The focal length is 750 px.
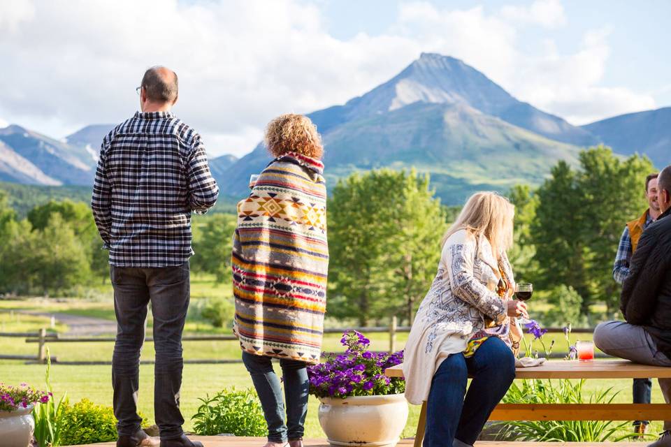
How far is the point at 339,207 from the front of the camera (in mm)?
41000

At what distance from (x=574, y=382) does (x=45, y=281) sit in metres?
63.3

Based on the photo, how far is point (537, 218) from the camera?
37.9m

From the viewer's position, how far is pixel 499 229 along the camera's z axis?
3.74 m

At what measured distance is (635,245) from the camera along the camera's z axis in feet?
18.2

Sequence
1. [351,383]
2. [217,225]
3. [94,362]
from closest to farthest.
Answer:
[351,383]
[94,362]
[217,225]

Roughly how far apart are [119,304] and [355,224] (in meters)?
36.0

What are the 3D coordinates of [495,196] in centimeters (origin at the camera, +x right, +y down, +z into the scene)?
(81, -14, 377)

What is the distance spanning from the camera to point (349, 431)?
4.42 meters

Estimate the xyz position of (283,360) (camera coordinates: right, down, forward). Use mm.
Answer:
(-275, 725, 3943)

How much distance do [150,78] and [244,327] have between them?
1.42m

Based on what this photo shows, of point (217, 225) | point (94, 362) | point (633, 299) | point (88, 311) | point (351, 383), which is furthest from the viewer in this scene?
point (217, 225)

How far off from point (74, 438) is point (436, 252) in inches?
1299

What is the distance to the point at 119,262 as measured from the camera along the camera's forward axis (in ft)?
12.9

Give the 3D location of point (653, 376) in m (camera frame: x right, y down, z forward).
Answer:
(1.59, 0.77, 3.73)

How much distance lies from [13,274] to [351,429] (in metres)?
64.1

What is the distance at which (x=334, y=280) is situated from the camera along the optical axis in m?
38.8

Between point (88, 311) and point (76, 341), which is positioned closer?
point (76, 341)

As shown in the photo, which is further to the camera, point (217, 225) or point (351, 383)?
point (217, 225)

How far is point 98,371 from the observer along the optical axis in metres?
16.1

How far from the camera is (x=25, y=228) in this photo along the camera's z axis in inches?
2680

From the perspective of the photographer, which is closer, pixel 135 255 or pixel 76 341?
pixel 135 255

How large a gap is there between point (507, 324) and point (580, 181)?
1405 inches
